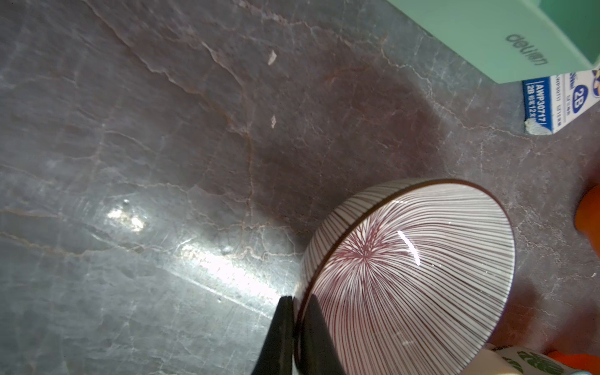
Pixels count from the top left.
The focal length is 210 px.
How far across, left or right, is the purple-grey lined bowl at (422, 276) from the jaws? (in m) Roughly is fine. Right: 0.08 m.
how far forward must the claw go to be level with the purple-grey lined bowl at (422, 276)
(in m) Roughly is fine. 0.03 m.
